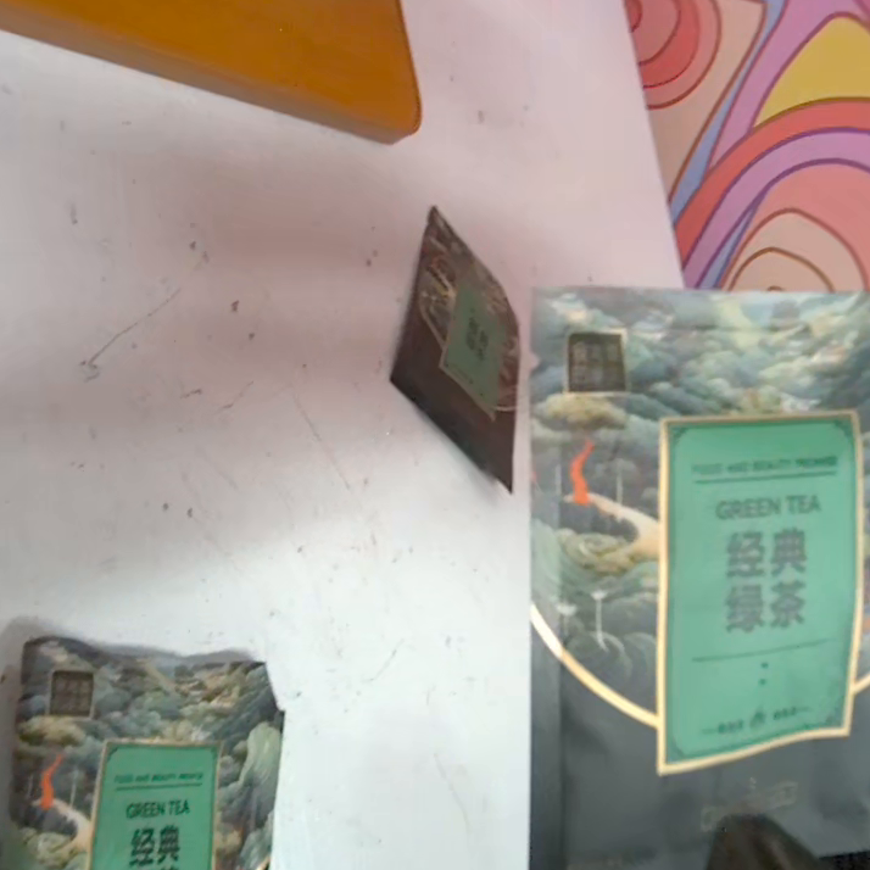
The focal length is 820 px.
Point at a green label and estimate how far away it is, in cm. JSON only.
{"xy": [760, 481], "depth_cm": 12.6}
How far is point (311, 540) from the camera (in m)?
0.24
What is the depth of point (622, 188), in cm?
56.0
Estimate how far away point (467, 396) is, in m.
0.33
